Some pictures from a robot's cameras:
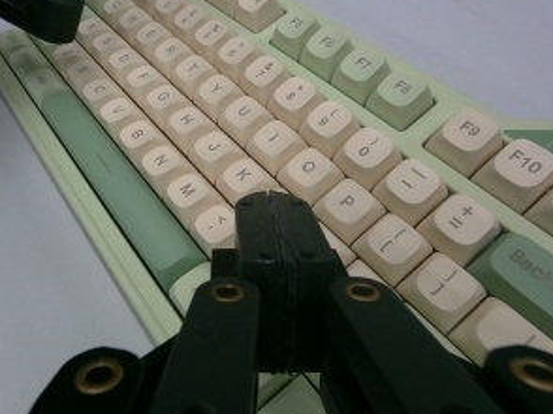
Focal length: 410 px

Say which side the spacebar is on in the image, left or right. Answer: left
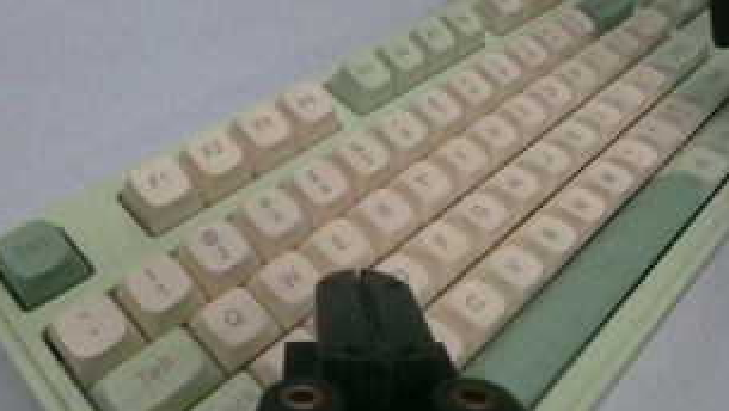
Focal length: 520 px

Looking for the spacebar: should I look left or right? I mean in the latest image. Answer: right
